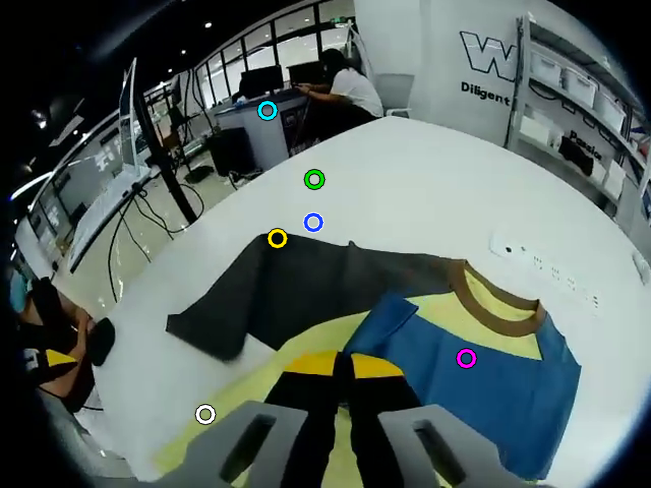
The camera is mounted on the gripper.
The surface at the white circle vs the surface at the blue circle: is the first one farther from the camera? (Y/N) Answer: N
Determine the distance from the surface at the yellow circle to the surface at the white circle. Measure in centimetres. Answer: 22.0 centimetres
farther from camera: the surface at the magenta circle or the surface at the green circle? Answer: the surface at the green circle
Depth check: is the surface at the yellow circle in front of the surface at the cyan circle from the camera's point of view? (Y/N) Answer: Y
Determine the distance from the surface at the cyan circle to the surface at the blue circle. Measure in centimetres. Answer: 178.9 centimetres
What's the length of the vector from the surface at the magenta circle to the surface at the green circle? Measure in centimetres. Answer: 36.8 centimetres
